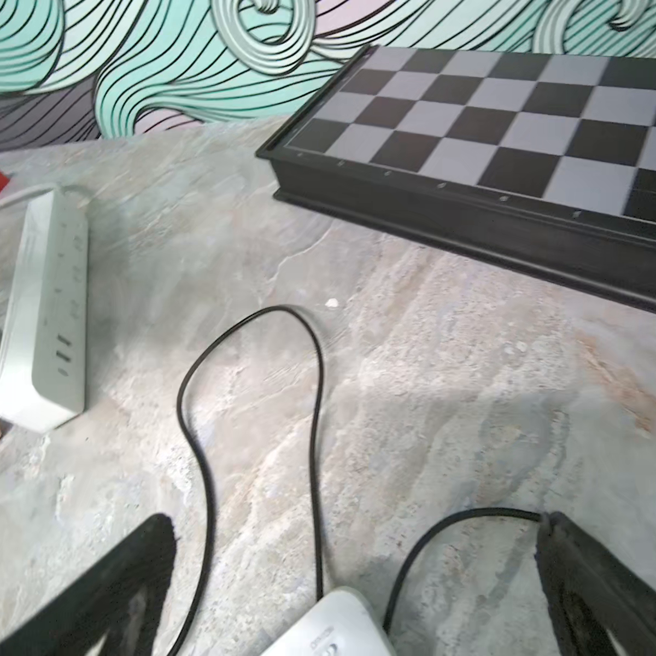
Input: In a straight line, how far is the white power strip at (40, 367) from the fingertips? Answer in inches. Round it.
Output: 9
